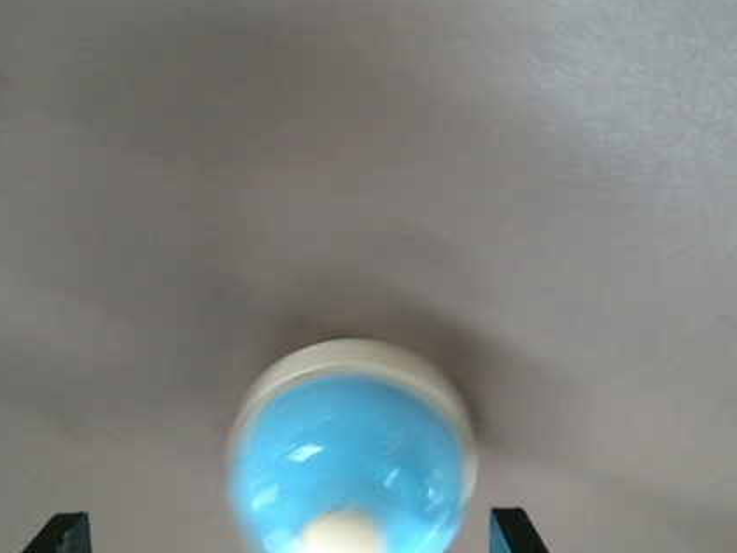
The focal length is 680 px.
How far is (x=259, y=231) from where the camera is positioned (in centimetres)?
17.3

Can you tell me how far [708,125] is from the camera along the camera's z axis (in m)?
0.158

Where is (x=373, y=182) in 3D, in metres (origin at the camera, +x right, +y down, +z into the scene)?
(0.001, -0.023, 0.167)

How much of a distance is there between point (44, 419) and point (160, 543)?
0.174ft

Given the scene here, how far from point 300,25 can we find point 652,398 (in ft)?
0.426

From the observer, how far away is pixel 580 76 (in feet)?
0.511

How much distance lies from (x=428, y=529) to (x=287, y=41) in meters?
0.119

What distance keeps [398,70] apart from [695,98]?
6.8 centimetres

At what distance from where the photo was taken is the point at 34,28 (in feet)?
0.519

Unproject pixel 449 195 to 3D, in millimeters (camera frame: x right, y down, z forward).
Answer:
(19, -20, 167)

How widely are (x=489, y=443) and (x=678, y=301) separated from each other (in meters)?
0.062

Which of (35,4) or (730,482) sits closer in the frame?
(35,4)

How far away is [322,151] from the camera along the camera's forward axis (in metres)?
0.165

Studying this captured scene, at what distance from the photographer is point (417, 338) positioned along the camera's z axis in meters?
0.180

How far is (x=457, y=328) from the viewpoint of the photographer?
178 millimetres

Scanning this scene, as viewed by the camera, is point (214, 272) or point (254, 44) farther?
point (214, 272)

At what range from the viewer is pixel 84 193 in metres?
0.172

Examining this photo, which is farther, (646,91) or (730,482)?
(730,482)

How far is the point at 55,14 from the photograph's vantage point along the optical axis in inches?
6.18

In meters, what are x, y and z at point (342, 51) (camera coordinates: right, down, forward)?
(-0.006, -0.052, 0.157)

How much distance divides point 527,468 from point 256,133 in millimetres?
117
